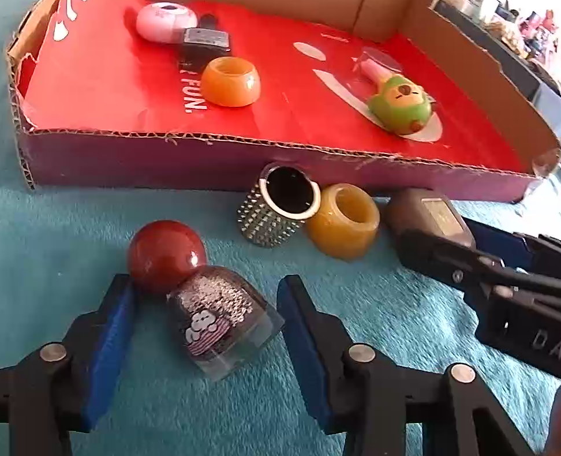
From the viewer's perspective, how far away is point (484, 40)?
1.048 meters

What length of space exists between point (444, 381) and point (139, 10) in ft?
1.000

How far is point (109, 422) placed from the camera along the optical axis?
3.53 inches

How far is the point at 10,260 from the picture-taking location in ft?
0.342

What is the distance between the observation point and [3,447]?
0.230ft

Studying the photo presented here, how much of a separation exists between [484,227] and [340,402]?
0.525 ft

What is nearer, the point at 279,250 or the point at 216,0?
the point at 279,250

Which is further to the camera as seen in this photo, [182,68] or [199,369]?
[182,68]

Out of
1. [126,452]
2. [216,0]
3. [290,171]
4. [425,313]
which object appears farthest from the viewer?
[216,0]

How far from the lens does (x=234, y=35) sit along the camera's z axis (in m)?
0.263

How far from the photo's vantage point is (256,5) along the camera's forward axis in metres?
0.320

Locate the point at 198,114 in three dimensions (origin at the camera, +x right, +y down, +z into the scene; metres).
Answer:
(-0.044, -0.063, 0.187)

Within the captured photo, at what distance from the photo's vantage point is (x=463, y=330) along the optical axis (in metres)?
0.167

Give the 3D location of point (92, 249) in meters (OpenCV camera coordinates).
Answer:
(-0.071, 0.009, 0.122)

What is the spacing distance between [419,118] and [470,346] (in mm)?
153

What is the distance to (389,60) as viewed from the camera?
369 mm

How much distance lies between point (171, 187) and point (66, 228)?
5.0 centimetres

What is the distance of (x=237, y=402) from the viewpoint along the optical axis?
0.110 meters

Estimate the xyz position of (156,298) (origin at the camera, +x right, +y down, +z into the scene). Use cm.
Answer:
(-4.4, 2.6, 12.1)

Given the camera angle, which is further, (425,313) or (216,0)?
(216,0)

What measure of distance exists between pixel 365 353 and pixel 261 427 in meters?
0.052

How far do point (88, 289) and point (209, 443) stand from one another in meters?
0.068

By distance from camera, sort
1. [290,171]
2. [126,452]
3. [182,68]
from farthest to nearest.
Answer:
[182,68] → [290,171] → [126,452]
